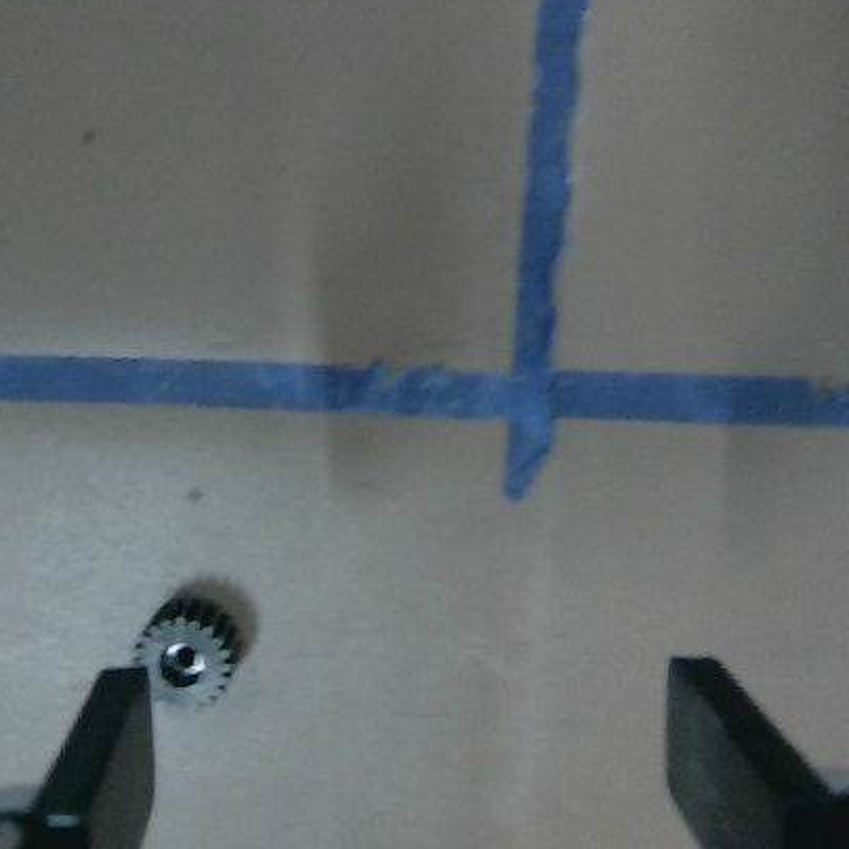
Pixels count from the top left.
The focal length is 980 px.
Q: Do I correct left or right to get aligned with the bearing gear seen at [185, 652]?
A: left
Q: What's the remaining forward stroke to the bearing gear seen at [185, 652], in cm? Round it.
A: 5
